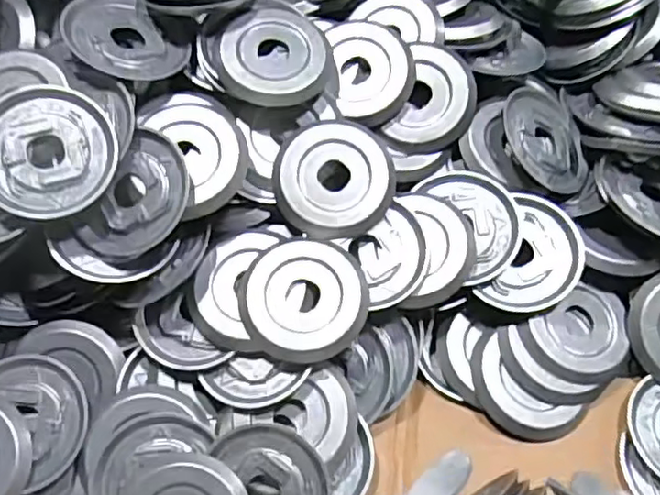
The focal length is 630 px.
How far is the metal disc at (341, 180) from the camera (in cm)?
44.4
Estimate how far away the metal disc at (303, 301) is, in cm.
42.0
